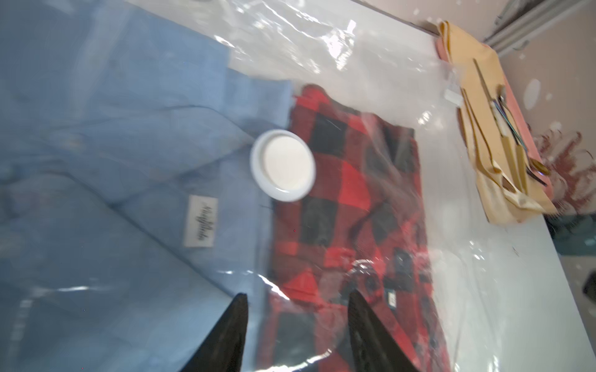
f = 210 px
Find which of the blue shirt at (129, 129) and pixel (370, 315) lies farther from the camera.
Looks like the blue shirt at (129, 129).
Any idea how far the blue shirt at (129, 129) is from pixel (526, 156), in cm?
Around 74.6 centimetres, point to point.
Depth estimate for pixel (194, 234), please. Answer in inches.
That's 5.6 inches.
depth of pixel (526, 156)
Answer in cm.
49.4 centimetres.
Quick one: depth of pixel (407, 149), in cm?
Looks like 25.1 centimetres.
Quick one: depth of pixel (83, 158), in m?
Depth: 0.125 metres.
